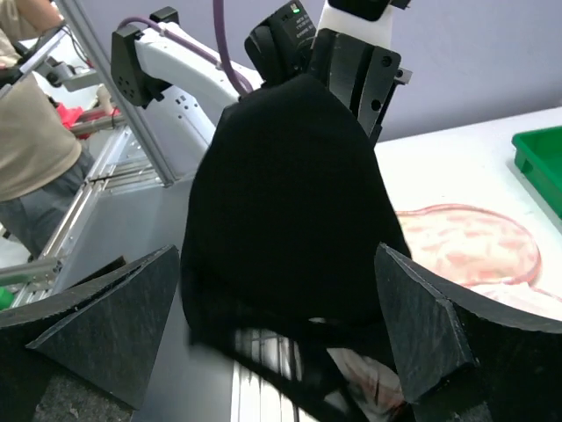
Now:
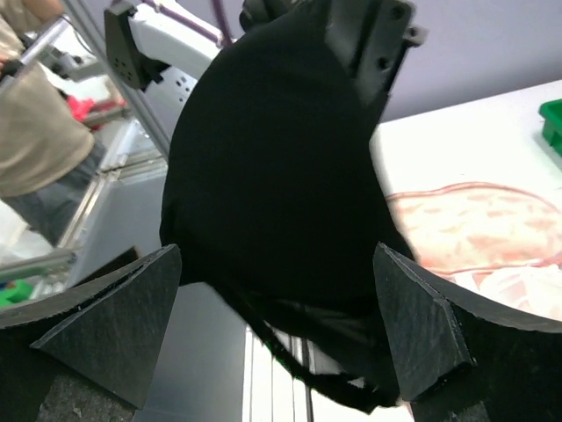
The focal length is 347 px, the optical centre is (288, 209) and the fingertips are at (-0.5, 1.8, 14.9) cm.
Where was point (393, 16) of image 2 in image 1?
[384, 64]
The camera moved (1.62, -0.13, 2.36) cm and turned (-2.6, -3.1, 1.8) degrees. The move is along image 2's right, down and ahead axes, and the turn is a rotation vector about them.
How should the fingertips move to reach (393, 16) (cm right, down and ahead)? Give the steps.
In image 1: (384, 64)
Lens distortion: too large to triangulate
Depth ≈ 20.7 cm
Right of the camera ≈ 6.4 cm
Down from the camera ≈ -11.7 cm
From the fingertips = (right, down, depth) - fingertips = (6.4, -11.7, 20.7) - (-0.5, 1.8, 14.9) = (6.9, -13.5, 5.8) cm
Is that point where the fingertips would close? no
